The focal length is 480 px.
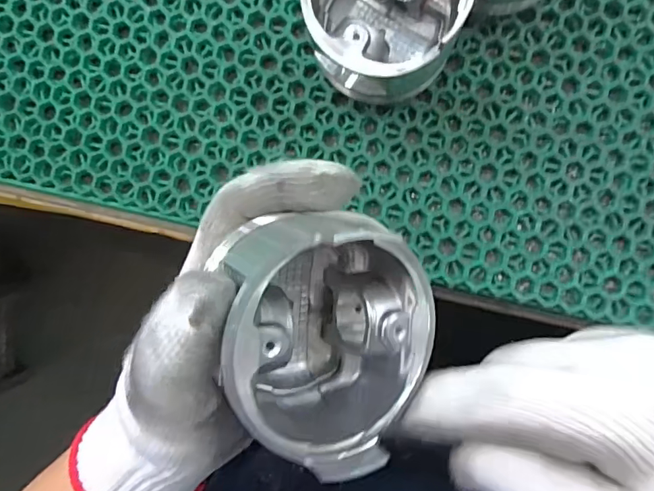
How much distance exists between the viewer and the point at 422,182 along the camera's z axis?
24.8 centimetres

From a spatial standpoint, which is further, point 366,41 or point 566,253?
point 566,253

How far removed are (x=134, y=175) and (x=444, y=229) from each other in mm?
167

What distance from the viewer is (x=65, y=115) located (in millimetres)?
262

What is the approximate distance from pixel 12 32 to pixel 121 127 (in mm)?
82

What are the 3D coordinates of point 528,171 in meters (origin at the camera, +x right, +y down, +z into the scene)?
(0.103, -0.038, 0.244)

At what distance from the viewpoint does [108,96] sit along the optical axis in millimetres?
261

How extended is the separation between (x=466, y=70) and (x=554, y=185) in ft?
0.243

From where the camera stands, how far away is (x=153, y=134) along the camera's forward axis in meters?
0.259

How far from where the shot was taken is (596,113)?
0.792 ft

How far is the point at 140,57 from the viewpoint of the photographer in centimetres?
25.9

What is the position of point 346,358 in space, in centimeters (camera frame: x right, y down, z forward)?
(0.7, 4.2, 18.5)

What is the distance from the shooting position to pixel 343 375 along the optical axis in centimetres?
18.3

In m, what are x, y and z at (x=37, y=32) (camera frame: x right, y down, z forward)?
(-0.158, -0.116, 0.263)

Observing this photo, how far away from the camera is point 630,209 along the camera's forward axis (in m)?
0.240

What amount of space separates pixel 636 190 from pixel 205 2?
0.244 metres

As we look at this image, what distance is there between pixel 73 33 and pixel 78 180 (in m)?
0.080

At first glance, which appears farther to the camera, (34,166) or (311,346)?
(34,166)

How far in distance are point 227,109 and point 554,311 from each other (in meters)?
0.198

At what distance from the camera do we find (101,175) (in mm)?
260
